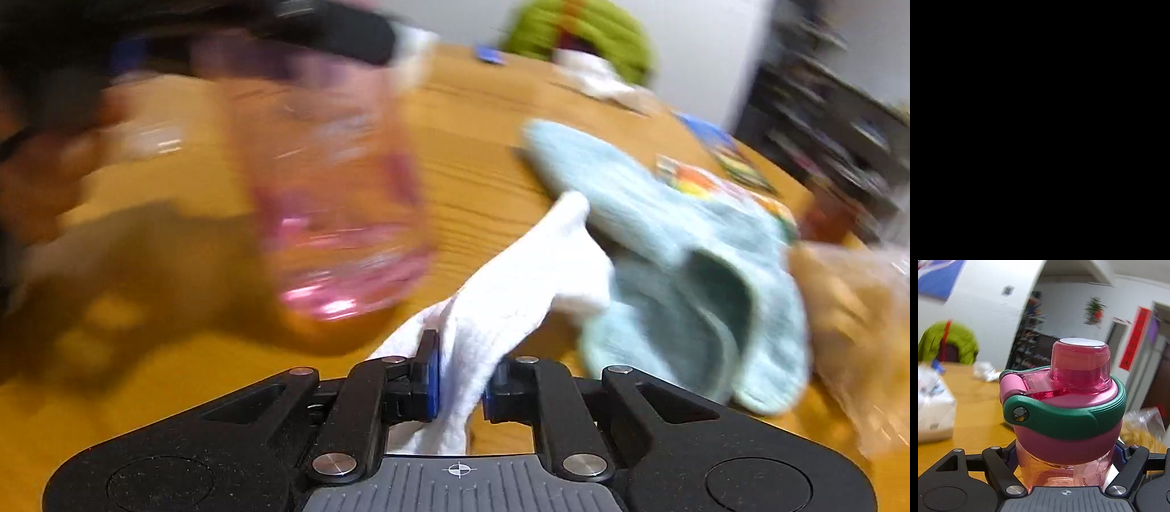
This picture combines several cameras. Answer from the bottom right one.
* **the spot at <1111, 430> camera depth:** 3.4 inches
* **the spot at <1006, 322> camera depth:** 70.5 inches
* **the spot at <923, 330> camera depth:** 46.3 inches
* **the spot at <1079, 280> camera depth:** 129.6 inches
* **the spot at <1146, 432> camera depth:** 13.4 inches
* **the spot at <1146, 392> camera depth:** 138.6 inches
